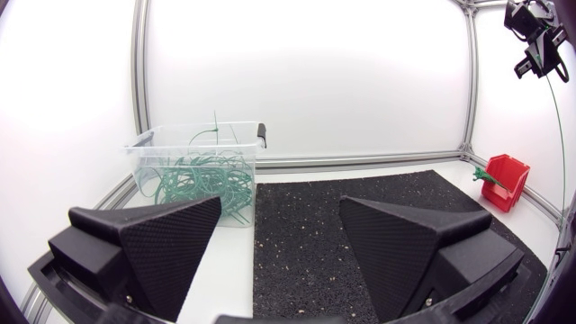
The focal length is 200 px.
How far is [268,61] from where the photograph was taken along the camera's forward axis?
547mm

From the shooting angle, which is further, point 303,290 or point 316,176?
point 316,176

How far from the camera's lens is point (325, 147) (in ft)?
2.130

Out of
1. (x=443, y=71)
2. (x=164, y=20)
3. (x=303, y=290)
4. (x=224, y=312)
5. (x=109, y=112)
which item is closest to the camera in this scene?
(x=224, y=312)

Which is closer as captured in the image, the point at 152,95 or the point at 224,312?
the point at 224,312

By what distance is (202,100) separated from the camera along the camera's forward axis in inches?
22.25

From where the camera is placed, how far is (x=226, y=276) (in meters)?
0.257

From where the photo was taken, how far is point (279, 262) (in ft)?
0.916

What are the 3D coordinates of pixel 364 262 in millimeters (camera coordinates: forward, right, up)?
(63, 32, -43)

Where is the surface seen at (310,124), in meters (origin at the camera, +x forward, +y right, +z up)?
(0.621, 0.097, 0.069)

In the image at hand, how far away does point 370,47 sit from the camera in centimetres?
55.1

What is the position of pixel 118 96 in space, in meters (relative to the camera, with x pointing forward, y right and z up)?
(0.423, -0.445, 0.139)

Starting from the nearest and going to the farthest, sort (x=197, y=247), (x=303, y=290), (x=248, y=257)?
1. (x=197, y=247)
2. (x=303, y=290)
3. (x=248, y=257)

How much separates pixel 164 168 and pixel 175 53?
15.21 inches

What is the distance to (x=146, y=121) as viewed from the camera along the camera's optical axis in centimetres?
53.8

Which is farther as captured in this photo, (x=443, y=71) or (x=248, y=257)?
(x=443, y=71)

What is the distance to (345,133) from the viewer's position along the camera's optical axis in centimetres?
64.1

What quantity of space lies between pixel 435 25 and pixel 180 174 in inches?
38.31

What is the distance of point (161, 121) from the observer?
1.879 ft

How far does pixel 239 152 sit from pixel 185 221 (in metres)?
0.240

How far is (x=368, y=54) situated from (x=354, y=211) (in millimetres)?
635

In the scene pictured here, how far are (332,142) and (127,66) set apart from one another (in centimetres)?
68.8

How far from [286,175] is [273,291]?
0.394 meters
